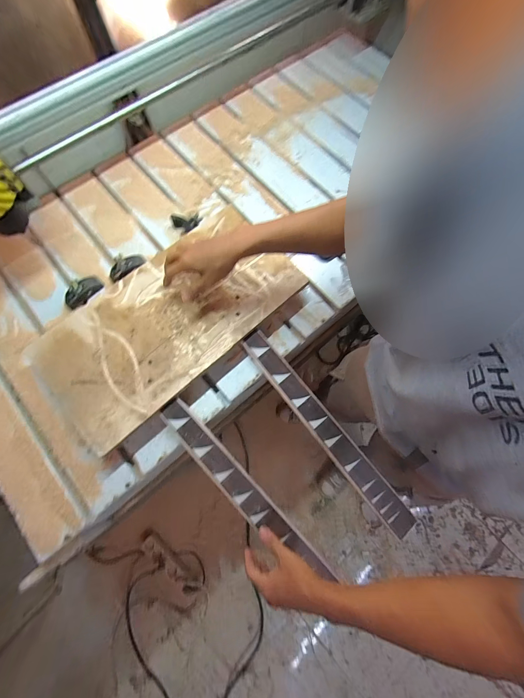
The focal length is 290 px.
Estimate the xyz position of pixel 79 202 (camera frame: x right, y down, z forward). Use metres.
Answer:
(-0.443, -0.355, 0.689)

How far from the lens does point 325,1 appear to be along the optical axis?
67.8 cm

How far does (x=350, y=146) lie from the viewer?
756 millimetres

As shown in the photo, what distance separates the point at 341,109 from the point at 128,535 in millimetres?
1648

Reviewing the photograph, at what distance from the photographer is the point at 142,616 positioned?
3.669ft

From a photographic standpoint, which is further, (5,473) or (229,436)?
(229,436)

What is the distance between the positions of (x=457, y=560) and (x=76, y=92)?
1.85 meters

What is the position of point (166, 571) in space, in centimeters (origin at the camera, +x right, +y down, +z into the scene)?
(-36.7, 84.9, 111.5)

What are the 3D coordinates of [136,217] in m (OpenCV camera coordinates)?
(-0.306, -0.319, 0.689)

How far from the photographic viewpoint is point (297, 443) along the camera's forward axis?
1.31 metres

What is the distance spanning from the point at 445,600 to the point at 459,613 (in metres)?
0.02

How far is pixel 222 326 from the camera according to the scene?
1.845 feet

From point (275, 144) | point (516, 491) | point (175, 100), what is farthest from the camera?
point (275, 144)

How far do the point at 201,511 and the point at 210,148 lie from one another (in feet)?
4.30

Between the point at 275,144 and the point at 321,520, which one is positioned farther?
the point at 321,520

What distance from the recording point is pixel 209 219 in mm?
670

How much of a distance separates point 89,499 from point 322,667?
1.19 meters

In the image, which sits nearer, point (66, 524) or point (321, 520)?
point (66, 524)

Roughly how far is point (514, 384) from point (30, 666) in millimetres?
1745

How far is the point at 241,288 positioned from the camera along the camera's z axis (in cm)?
58.6

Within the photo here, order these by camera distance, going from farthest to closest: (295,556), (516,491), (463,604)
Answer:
1. (295,556)
2. (463,604)
3. (516,491)

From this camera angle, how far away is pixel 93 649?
1.15 m

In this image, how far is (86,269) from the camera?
0.65 m
